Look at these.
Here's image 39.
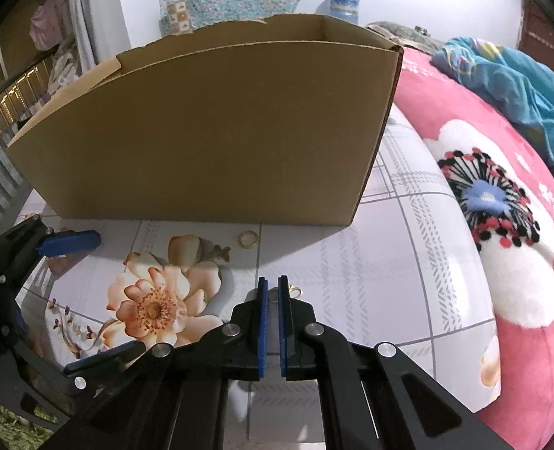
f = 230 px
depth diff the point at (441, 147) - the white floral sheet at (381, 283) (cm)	5.8
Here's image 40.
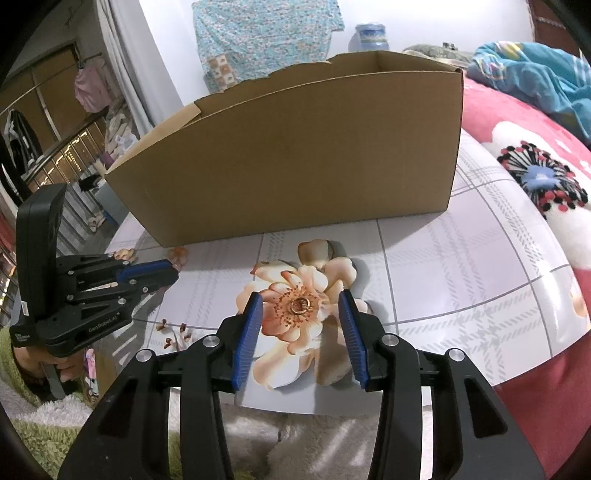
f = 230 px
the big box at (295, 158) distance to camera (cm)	13.4
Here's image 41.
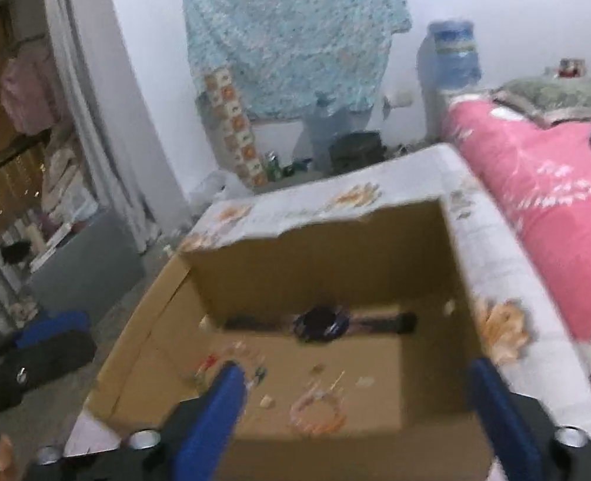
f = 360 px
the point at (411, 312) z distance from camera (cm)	35.2
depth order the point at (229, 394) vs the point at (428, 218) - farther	point at (428, 218)
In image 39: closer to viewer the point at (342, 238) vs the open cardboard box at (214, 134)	open cardboard box at (214, 134)
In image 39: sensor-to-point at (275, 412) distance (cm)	9.0
